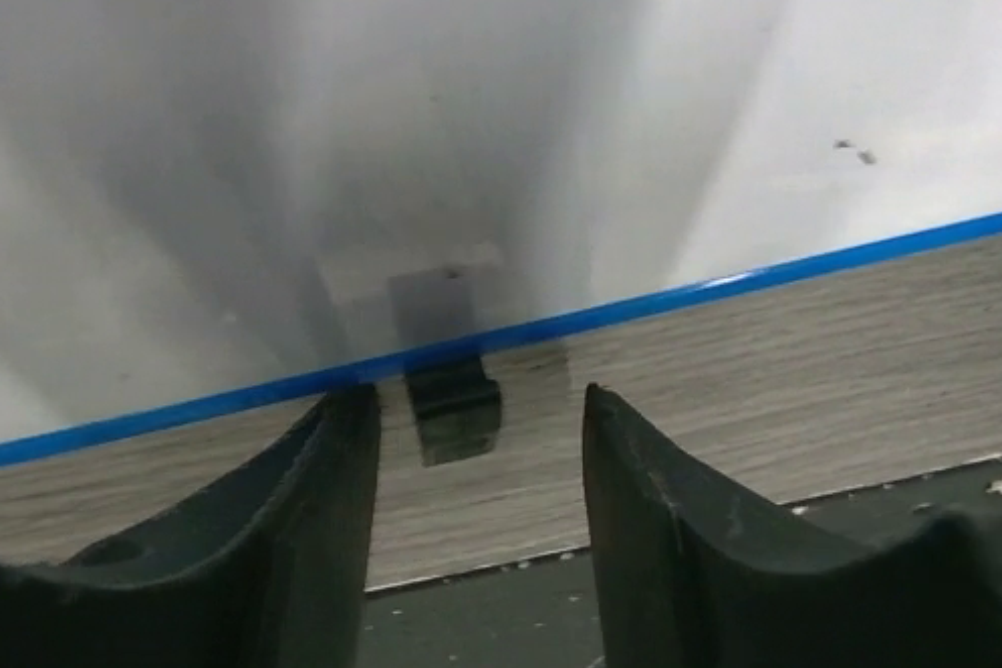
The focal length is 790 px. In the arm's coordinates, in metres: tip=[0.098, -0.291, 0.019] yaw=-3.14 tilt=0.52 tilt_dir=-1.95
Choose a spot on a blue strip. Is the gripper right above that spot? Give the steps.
Blue strip: pixel (31, 449)
Going straight down, the gripper lands at: (478, 410)
Gap right in the image ≈ -0.071 m
Gap up in the image ≈ 0.010 m, ignoring height (the point only appears below the landing spot because of the viewpoint)
Image right, in the arm's axes = (cos(yaw), sin(yaw)) = (cos(-3.14), sin(-3.14)) = (-1.000, -0.002)
Image up, in the arm's axes = (-sin(yaw), cos(yaw)) = (0.002, -1.000)
Move = gap right × image right + gap up × image up = -0.071 × (-1.000, -0.002) + 0.010 × (0.002, -1.000) = (0.071, -0.010) m
Goal = tip + move = (0.098, -0.291) + (0.071, -0.010) = (0.169, -0.301) m
Length of the move = √(0.071² + (-0.010)²) = 0.072 m
Lined up (within 0.02 m)? 0.072 ≥ 0.02, so no
